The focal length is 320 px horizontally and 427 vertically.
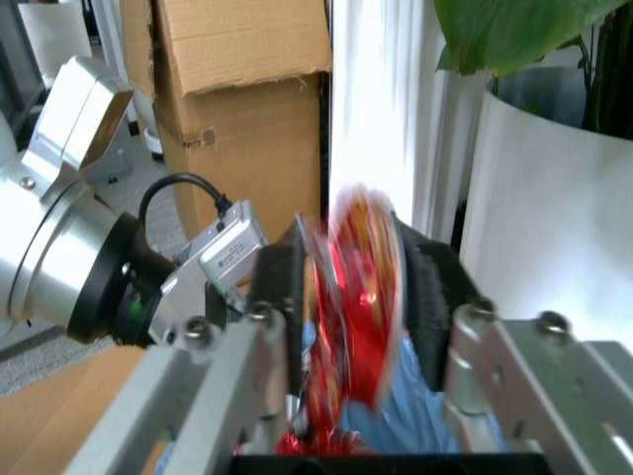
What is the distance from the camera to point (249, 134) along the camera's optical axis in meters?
0.726

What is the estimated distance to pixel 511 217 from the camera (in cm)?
41.0

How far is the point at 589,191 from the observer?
32.5 centimetres

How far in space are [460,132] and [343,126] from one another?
0.305m

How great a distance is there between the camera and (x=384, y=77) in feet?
1.958

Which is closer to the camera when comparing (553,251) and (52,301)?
(52,301)

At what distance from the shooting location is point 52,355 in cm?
74.0

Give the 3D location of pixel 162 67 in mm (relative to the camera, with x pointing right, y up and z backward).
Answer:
(-303, 261, -638)

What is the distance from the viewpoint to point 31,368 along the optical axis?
717 mm

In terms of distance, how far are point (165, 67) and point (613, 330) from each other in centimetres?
76.7

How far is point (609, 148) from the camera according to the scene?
30.3 centimetres

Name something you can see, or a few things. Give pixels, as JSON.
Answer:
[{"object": "crumpled red wrapper", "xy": [355, 283]}]

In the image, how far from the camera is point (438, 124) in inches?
25.67

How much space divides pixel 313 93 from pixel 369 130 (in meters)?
0.199

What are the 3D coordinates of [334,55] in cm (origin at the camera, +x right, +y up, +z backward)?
(4.7, 28.7, -66.0)

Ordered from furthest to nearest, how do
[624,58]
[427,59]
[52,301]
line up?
[427,59], [624,58], [52,301]

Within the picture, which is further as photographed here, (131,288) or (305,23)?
(305,23)

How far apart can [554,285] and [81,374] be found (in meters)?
0.887
